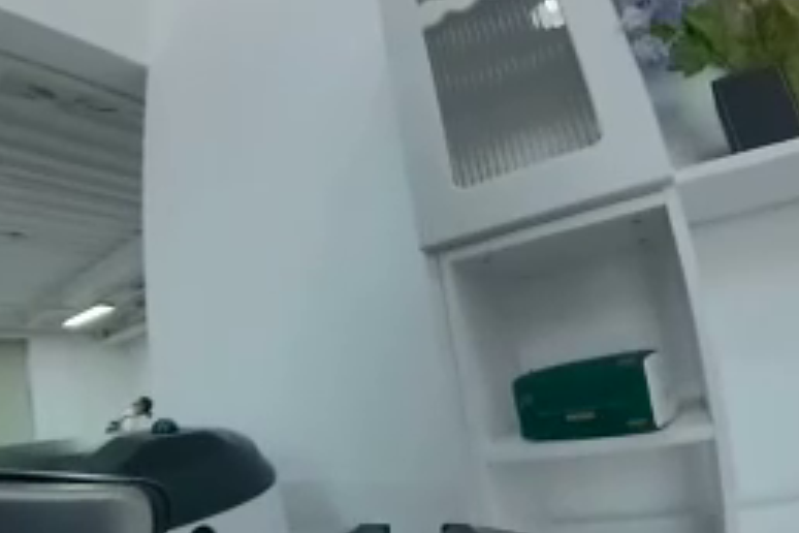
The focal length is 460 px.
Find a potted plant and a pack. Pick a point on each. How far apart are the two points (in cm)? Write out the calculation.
Potted plant: at (754, 57), depth ≈ 45.5 cm
Pack: at (596, 398), depth ≈ 46.8 cm
Gap in the image plane ≈ 44.5 cm
Depth gap = 46.8 - 45.5 = 1.3 cm
Distance = √(gap in the image plane² + depth gap²) = √(44.5² + 1.3²) = 44.5 cm
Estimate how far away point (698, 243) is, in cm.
63.7
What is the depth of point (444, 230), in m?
0.55
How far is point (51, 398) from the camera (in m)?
5.09
